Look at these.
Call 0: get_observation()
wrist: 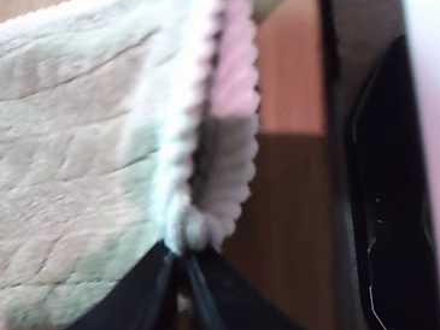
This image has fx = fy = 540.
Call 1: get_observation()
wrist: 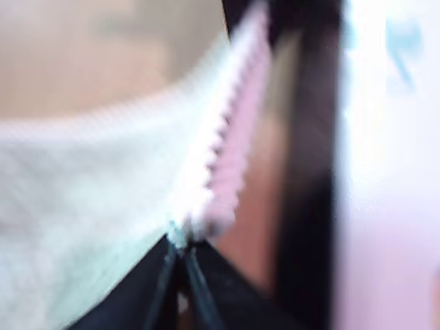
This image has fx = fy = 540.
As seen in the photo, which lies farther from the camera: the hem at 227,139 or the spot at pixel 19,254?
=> spot at pixel 19,254
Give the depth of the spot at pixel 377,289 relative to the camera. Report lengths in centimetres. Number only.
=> 27
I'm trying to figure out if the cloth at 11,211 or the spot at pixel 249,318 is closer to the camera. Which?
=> spot at pixel 249,318
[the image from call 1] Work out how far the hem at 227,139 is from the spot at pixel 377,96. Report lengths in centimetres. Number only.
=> 19
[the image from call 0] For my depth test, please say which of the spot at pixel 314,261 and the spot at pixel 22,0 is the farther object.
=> spot at pixel 22,0
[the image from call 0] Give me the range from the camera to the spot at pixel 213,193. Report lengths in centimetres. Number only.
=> 14
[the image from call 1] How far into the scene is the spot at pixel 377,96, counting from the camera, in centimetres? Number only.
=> 31
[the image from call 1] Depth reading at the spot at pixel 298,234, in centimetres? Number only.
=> 28
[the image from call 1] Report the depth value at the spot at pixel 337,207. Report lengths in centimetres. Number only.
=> 29
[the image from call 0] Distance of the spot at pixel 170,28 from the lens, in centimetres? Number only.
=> 23
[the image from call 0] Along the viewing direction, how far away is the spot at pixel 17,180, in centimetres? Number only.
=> 24
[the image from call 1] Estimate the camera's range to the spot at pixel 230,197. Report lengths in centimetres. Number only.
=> 14
